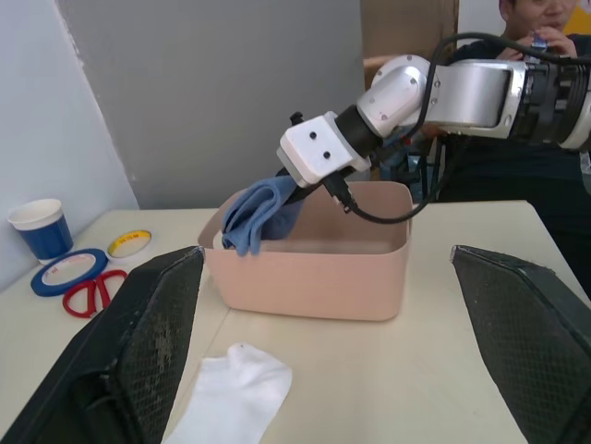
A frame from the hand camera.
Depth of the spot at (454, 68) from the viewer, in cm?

27.6 centimetres

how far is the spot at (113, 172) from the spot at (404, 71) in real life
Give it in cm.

72.2 centimetres

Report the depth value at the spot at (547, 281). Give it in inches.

2.8 inches

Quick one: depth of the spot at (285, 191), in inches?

13.5 inches

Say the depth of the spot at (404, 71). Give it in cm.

28.3 centimetres

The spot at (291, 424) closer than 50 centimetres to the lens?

Yes

